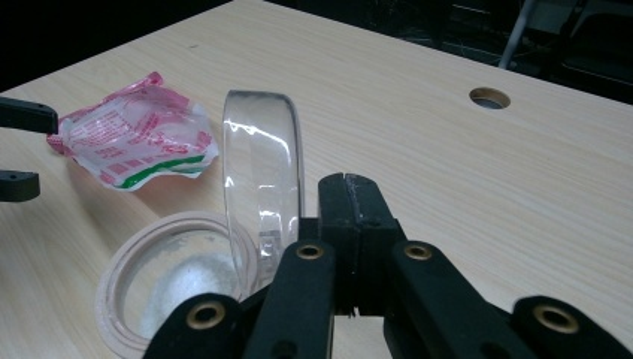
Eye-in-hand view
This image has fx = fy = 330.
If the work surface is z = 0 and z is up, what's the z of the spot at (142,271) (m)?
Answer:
0.081 m.
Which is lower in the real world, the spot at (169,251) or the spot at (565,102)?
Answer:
The spot at (565,102).
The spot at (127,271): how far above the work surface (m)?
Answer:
0.088 m.
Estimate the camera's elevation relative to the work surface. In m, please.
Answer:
0.242 m.
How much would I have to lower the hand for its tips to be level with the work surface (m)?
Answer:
0.154 m.
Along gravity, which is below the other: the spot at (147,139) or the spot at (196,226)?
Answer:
The spot at (147,139).
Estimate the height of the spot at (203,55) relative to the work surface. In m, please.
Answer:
0.000 m.
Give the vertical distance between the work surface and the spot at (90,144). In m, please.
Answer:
0.039 m.
